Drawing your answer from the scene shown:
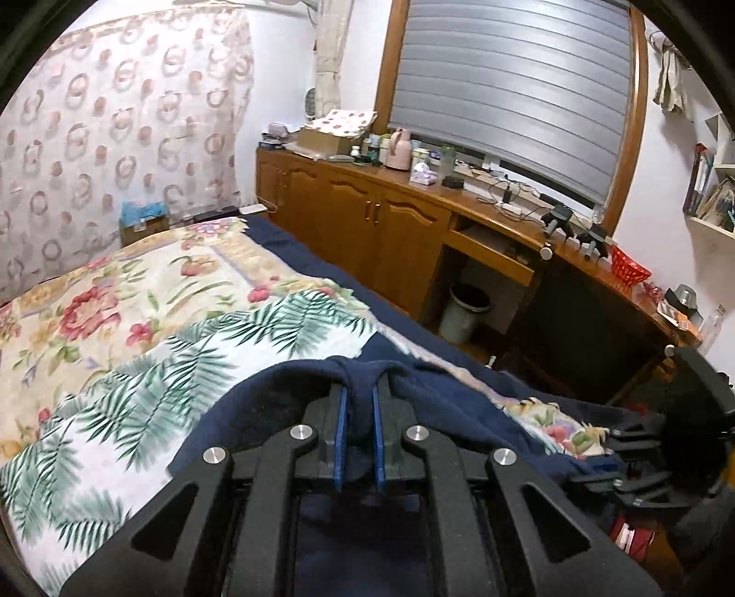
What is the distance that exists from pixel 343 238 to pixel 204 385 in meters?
1.278

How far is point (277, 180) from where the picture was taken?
1.616 m

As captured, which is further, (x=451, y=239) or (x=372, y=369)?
(x=451, y=239)

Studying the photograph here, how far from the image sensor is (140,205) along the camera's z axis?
1227mm

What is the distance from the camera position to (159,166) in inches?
46.91

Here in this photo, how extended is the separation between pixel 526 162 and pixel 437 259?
689 millimetres

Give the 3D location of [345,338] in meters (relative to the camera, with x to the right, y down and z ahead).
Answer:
(-0.016, 0.032, 0.310)

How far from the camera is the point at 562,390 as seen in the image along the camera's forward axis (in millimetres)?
603

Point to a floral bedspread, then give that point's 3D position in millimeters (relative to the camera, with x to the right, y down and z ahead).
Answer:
[137, 294], at (-698, -47, 685)

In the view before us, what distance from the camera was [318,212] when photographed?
58.26 inches

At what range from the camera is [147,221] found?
1.178 meters

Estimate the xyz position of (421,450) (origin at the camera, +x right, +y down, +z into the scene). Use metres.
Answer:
(0.017, 0.040, 0.071)

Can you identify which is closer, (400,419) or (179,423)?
(400,419)

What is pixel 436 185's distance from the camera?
1.203m

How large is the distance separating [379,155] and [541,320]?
4.123 ft

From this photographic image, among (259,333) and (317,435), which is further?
(259,333)

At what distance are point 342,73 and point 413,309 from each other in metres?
1.575

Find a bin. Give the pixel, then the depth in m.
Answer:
[464, 312], 1.262 m

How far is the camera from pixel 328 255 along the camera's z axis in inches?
60.83
